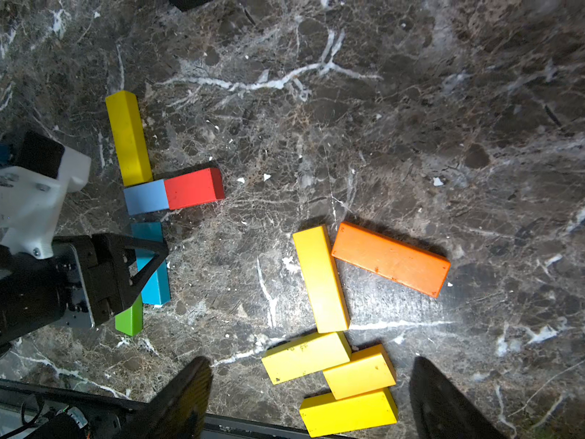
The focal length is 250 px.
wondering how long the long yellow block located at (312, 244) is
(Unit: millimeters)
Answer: The object referred to as the long yellow block located at (312, 244) is roughly 88 mm long.
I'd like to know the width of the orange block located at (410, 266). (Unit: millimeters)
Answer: The real width of the orange block located at (410, 266) is roughly 30 mm.
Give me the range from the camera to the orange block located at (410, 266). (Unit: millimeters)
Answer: Measured from the camera, the orange block located at (410, 266) is 193 mm away.
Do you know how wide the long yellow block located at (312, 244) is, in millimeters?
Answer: To grasp the long yellow block located at (312, 244), the gripper must open about 30 mm.
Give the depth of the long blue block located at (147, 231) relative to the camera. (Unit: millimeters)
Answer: The long blue block located at (147, 231) appears at a camera distance of 277 mm.
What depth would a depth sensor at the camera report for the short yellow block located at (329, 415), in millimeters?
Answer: The camera sees the short yellow block located at (329, 415) at a depth of 234 mm.
